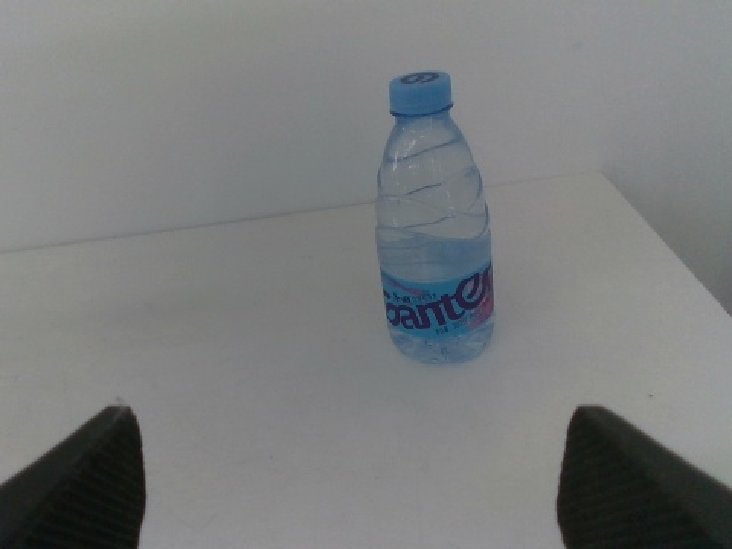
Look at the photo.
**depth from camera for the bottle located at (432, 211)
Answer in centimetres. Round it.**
37 centimetres

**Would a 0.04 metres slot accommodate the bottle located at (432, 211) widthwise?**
no

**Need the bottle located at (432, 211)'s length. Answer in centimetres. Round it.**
16 centimetres

